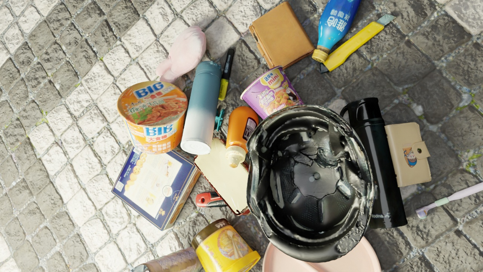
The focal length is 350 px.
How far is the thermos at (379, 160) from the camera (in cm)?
67.5
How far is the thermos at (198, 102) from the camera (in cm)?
76.3
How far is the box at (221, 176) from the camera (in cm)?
75.0
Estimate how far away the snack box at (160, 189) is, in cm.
84.3
